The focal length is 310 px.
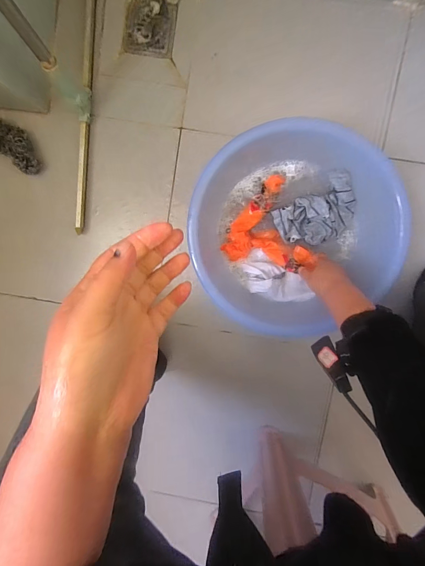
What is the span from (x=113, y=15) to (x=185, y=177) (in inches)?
13.49

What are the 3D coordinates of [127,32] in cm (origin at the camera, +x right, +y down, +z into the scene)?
(-17.0, -50.2, 60.1)

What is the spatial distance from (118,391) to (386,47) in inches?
29.58

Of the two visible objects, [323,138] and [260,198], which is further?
[260,198]

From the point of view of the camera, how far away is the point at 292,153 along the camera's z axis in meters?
0.579

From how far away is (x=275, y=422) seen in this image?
705 mm

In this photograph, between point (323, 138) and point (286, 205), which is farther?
point (286, 205)

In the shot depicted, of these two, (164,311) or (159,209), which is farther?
(159,209)

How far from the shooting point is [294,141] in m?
0.556

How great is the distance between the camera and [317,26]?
0.599 metres

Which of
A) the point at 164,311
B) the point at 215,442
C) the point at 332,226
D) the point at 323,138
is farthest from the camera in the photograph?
the point at 215,442

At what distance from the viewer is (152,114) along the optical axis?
0.616 m

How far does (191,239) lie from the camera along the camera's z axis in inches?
21.11

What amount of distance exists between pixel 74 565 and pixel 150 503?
48.2 cm

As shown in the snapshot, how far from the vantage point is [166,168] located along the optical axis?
2.069ft

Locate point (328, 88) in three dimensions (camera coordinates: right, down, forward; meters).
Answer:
(0.237, -0.400, 0.614)

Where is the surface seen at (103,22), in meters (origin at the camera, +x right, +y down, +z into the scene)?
(-0.214, -0.514, 0.592)

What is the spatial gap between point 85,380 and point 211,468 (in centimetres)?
60.1

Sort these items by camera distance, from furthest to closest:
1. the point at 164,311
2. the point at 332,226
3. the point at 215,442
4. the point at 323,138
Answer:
the point at 215,442
the point at 332,226
the point at 323,138
the point at 164,311

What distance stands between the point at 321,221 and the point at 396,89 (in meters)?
0.291

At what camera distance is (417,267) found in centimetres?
64.1

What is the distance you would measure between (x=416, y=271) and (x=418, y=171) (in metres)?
0.203

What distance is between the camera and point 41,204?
65.5cm
